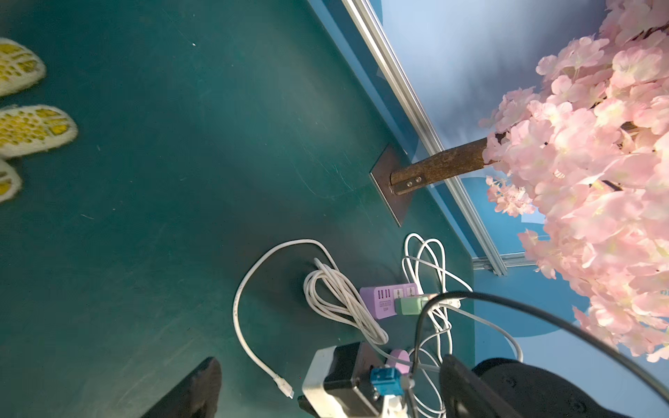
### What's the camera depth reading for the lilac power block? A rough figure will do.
38 cm

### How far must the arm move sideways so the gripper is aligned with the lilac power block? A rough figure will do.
Right by 8 cm

